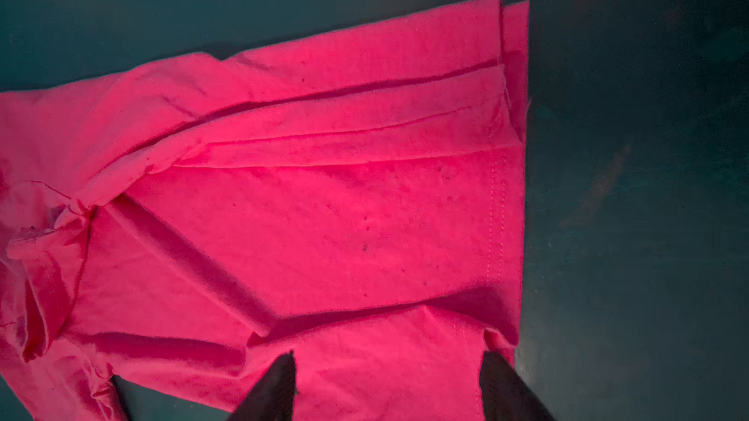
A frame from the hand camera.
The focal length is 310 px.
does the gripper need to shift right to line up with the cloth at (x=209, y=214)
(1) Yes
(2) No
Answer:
2
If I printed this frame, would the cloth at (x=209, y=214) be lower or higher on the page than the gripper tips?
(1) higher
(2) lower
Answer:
1
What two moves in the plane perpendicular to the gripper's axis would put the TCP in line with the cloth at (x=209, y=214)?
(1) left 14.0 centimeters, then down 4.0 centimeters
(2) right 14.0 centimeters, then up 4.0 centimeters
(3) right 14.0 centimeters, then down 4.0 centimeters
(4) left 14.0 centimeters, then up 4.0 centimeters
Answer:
1
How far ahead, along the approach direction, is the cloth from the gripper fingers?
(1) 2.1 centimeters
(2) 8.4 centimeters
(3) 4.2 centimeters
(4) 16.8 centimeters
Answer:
4
